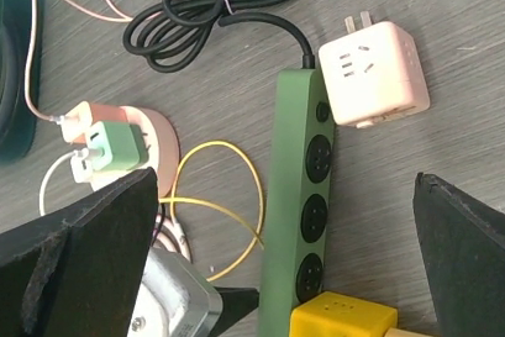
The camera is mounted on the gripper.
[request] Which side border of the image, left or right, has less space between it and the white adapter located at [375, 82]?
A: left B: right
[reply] B
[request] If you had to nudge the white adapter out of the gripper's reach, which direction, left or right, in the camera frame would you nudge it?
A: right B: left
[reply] A
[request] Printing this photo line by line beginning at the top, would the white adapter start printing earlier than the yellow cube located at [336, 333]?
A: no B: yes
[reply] B
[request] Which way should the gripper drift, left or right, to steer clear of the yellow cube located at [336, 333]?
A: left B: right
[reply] A
